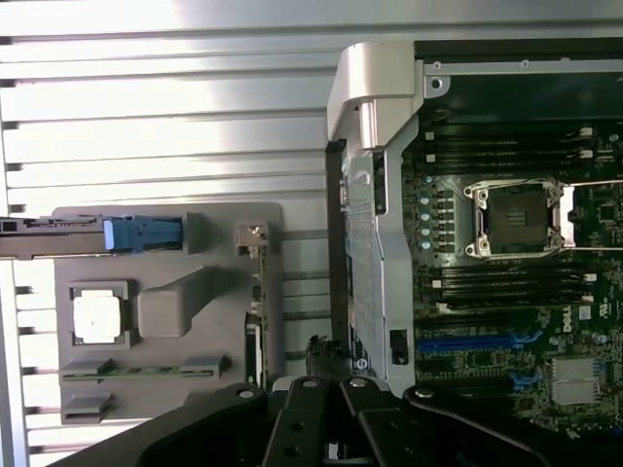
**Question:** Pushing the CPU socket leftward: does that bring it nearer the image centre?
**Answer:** yes

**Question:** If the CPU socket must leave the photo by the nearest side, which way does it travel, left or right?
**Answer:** right

